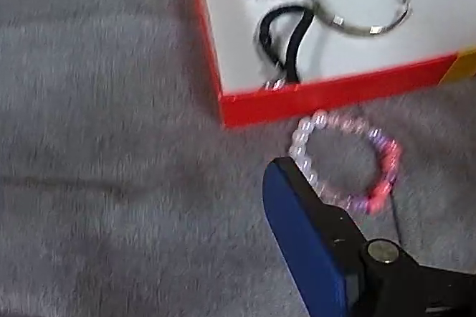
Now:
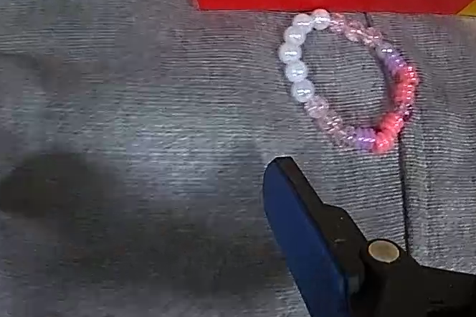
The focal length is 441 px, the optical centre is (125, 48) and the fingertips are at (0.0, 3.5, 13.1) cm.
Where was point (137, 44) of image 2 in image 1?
[183, 163]
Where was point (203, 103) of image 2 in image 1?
[234, 198]
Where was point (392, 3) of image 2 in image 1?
[378, 93]
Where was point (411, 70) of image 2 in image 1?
[394, 145]
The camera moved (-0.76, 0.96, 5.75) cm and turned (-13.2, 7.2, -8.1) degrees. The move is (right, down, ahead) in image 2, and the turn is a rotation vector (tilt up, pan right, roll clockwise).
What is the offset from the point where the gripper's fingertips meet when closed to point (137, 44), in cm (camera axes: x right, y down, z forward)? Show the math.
Match in image 1: (183, 163)
Lens distortion: small
Without the rotation = (183, 163) rotated by (13.2, -7.2, 8.1) degrees = (117, 62)
Disparity in x = 117 − 137 = -20 px
Pixels from centre = 117 − 125 = -8 px
Depth = (focal length × move right − pixels from centre × move ahead) / disparity = (441 × (-0.76) − (-8) × 5.75) / (-20) = (-335.16 − (-46)) / (-20) = -289.16 / (-20) = 14.5 cm
Right of the camera = (x − centre x) × depth / focal length = (137 − 125) × 14.5 / 441 = 0.4 cm
Down from the camera = (y − centre y) × depth / focal length = (44 − 48) × 14.5 / 441 = -0.1 cm
From the fingertips = (right, down, depth) − fingertips = (0.4, -0.1, 14.5) − (0.0, 3.5, 13.1) = (0.4, -3.6, 1.4) cm
Is that point where the fingertips would close? no
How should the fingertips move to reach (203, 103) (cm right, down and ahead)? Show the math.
Match in image 1: (234, 198)
Lens distortion: too large to triangulate
Estimated depth ≈ 14.1 cm
Right of the camera = (x − centre x) × depth / focal length = (203 − 125) × 14.1 / 441 = 2.5 cm
Down from the camera = (y − centre y) × depth / focal length = (103 − 48) × 14.1 / 441 = 1.8 cm
From the fingertips = (right, down, depth) − fingertips = (2.5, 1.8, 14.1) − (0.0, 3.5, 13.1) = (2.5, -1.7, 1.0) cm
Is that point where the fingertips would close? maybe
